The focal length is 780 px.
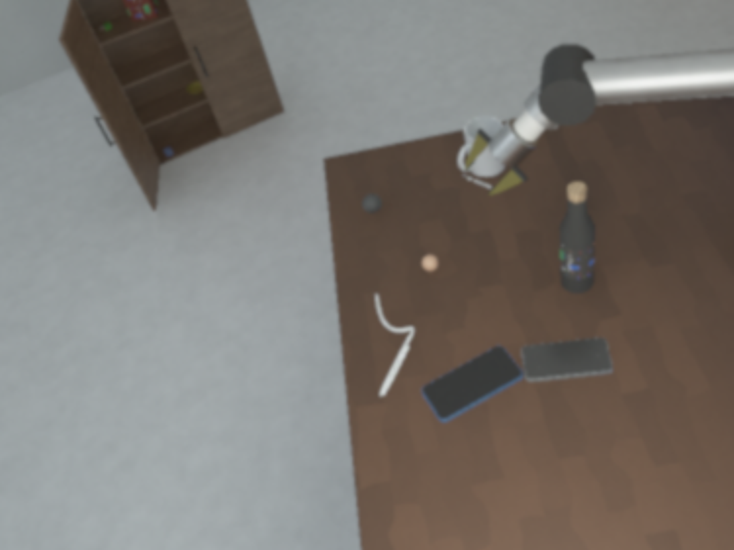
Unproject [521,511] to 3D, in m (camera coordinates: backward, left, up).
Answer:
(-1.131, -0.227, -0.344)

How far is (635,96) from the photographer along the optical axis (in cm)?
115.0

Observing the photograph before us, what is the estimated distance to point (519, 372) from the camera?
1.272 metres

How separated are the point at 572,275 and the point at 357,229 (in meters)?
0.461

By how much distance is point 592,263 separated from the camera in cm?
131.6

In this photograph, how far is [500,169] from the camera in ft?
5.255

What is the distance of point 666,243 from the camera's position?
54.92 inches

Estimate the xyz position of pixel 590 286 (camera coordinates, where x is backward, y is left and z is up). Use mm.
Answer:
(-1358, -400, -21)

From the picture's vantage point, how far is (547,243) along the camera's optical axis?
1453mm

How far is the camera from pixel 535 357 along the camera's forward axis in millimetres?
1286

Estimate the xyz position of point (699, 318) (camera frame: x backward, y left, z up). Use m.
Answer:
(-1.277, -0.568, -0.074)

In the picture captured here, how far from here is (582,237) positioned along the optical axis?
1.257 meters

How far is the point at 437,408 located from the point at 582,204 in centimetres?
40.4

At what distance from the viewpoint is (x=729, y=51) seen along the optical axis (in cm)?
108.3
